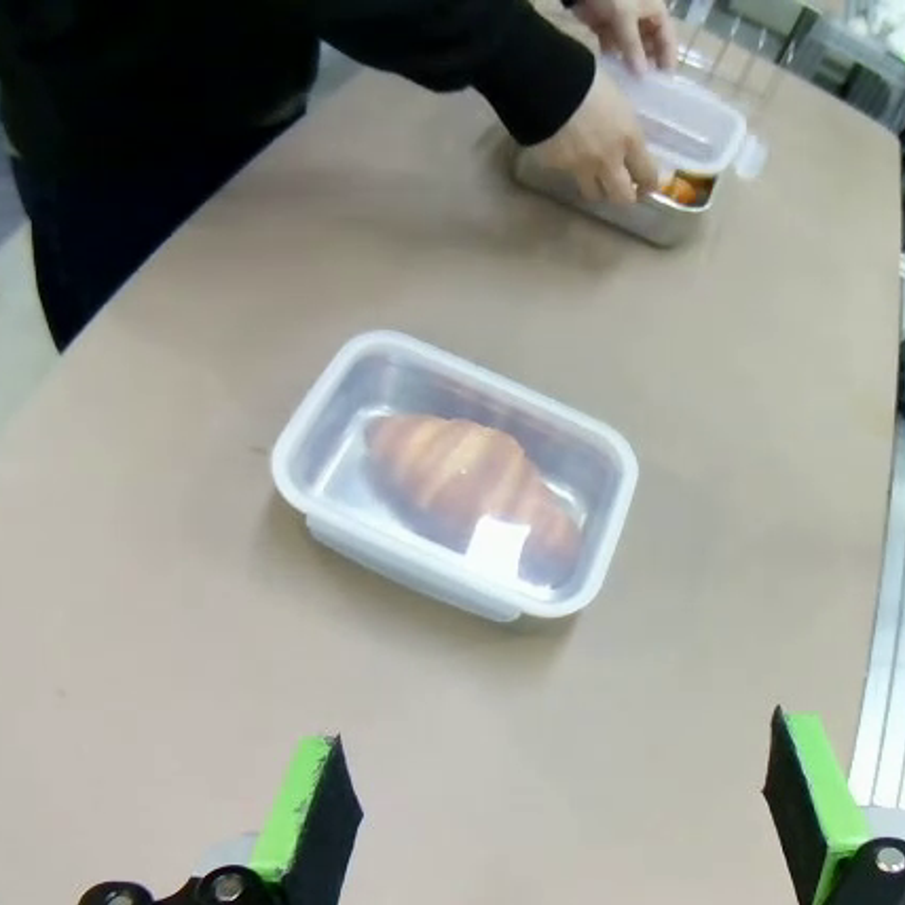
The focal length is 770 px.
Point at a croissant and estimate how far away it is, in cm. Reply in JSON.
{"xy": [451, 474], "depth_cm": 43.9}
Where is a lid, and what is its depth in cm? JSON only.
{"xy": [692, 127], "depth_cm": 62.7}
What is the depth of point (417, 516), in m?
0.44
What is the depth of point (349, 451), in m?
0.47
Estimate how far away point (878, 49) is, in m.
1.30
